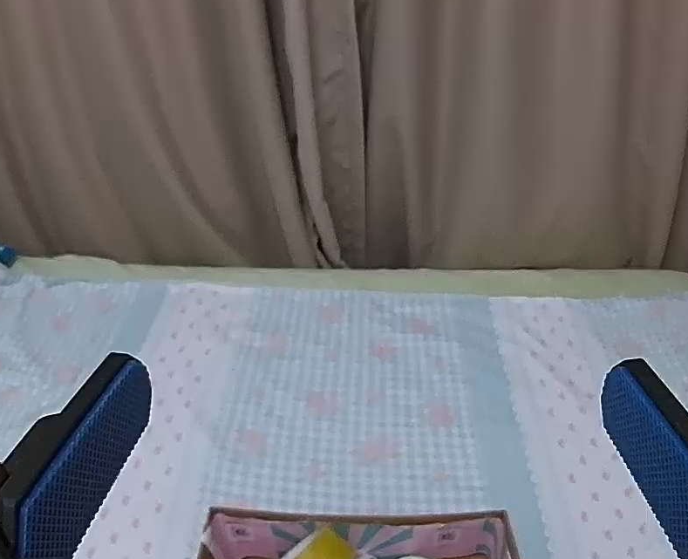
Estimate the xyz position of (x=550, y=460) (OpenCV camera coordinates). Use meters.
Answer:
(0.281, 0.258, 0.675)

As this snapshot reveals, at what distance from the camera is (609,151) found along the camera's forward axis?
0.87 m

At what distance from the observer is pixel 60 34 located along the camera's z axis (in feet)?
2.86

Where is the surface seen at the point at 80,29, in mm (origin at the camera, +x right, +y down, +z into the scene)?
(-529, -472, 874)

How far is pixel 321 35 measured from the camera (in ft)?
2.83

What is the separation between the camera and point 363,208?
105.4cm

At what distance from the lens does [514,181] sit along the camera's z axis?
942 mm

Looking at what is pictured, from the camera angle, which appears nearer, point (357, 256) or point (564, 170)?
point (564, 170)

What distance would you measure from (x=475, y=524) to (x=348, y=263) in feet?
2.25

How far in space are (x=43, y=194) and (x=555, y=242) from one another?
1125 mm

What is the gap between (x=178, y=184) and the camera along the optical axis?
1011 millimetres

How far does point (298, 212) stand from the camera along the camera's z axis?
3.361 feet

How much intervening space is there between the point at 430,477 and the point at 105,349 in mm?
603

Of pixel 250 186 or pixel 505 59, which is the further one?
pixel 250 186

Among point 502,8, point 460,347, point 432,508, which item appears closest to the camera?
point 432,508

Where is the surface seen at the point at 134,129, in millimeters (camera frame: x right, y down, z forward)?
(-415, -284, 963)

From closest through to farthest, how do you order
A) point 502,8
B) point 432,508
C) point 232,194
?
point 432,508 < point 502,8 < point 232,194

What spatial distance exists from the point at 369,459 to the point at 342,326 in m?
0.30

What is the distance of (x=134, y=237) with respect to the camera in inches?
43.49

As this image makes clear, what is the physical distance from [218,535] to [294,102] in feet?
2.31

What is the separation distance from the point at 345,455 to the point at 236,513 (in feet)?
0.70

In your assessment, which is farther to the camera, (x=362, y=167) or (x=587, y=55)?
(x=362, y=167)

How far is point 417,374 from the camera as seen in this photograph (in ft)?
2.77
